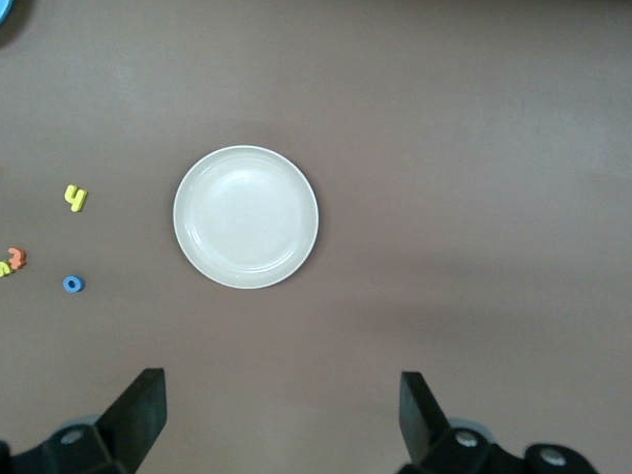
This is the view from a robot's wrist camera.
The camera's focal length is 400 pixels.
1. What is the distance between pixel (180,336) and pixel (554,464), measured point to point? [millimetres]
585 mm
2. Between pixel (398,376) and pixel (187,58), which is further from where the shot was taken?
Pixel (398,376)
3. I need the actual distance from pixel (398,376) to pixel (234,362), not the on-screen one. [millimetres]
255 mm
4. Of the two, pixel (554,464) and pixel (180,336), which one is farther back?
Pixel (180,336)
5. Tell me the distance from the viewpoint to pixel (35,289). [millimetres]
589 mm
